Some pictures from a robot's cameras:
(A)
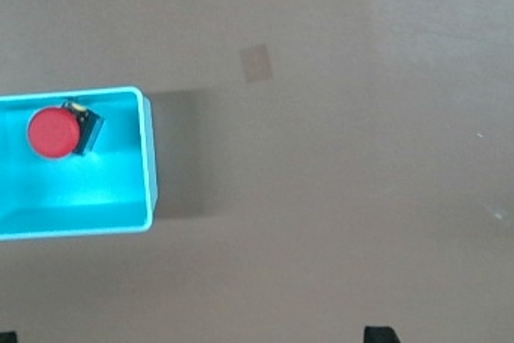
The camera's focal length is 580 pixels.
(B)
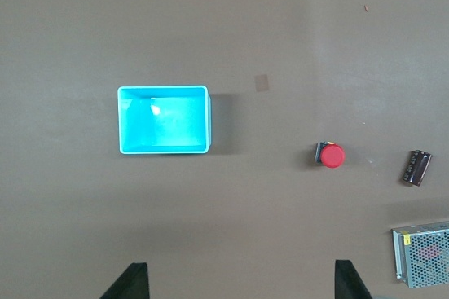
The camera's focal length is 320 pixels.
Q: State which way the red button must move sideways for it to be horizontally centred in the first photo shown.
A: Right.
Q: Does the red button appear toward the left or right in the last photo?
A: Right.
